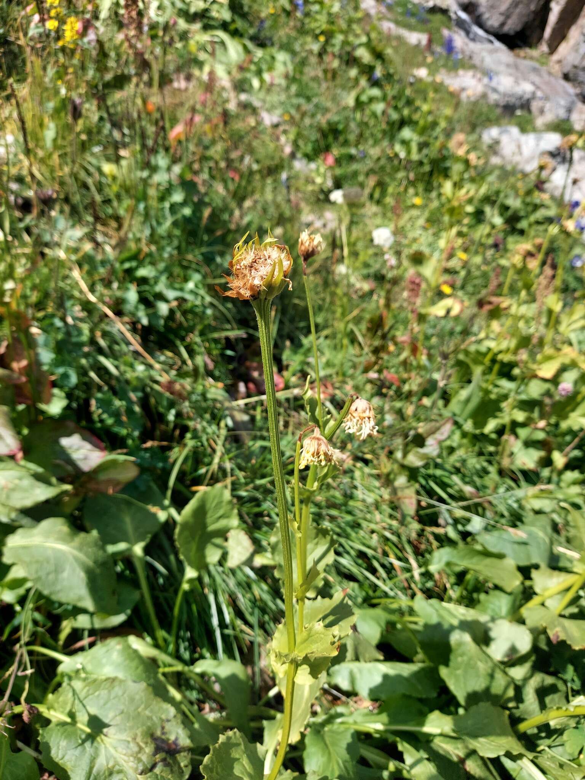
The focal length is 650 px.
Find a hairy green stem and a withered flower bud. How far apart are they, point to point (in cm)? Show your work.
Hairy green stem: at (314, 351), depth ≈ 35.7 cm
Withered flower bud: at (258, 269), depth ≈ 28.3 cm
Difference across the image ≈ 4.1 cm
Depth difference = 35.7 - 28.3 = 7.4 cm
Distance = √(difference across the image² + depth difference²) = √(4.1² + 7.4²) = 8.5 cm
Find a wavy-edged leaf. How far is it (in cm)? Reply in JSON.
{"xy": [386, 678], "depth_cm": 47.3}
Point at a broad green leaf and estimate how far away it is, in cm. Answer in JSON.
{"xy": [116, 664], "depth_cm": 43.9}
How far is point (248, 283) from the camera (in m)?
0.28
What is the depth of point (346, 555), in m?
0.60
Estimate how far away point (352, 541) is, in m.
0.61
